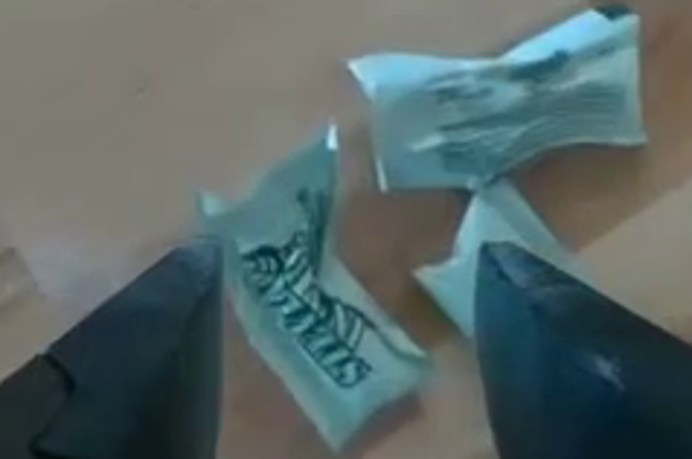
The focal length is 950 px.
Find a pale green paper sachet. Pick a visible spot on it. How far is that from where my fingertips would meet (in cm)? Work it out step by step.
Where the fingertips would meet: at (363, 293), depth ≈ 11.0 cm
Pale green paper sachet: at (332, 341), depth ≈ 16.7 cm
Forward = object depth − fingertip depth = 16.7 − 11.0 = 5.7 cm
Right of the fingertips ≈ 0.0 cm
Down from the fingertips ≈ 1.9 cm
Total distance = √(forward² + right² + down²) = √(5.7² + 0.0² + 1.9²) = 6.0 cm
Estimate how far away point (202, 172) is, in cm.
16.2
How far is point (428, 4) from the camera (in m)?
0.17
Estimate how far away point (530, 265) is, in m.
0.10
